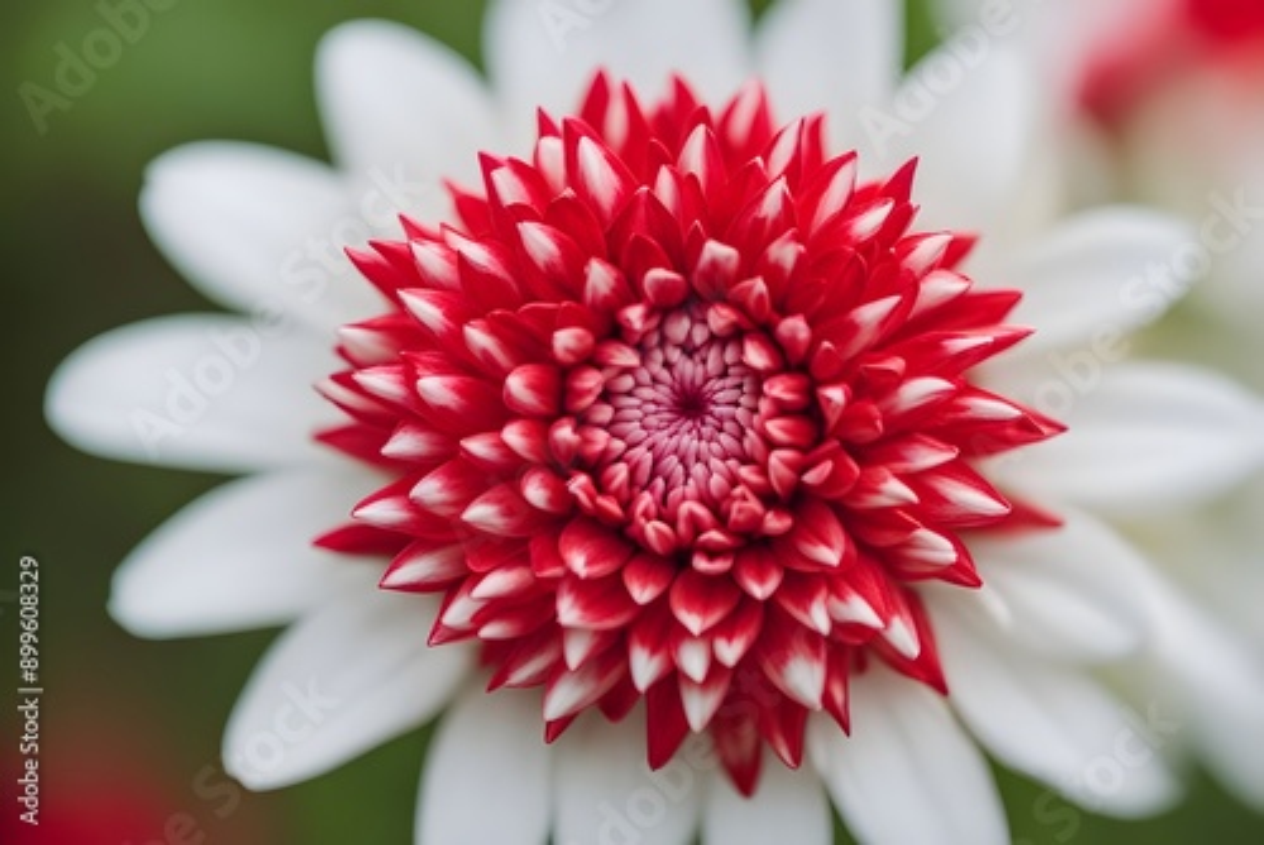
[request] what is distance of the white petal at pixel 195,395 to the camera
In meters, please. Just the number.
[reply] 0.152
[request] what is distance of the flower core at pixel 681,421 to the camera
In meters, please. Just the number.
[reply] 0.139
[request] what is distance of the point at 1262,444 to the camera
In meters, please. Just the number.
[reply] 0.145
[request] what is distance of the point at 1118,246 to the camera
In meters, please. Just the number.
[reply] 0.146
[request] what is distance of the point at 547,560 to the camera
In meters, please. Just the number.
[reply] 0.136
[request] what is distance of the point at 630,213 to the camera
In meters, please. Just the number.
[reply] 0.137
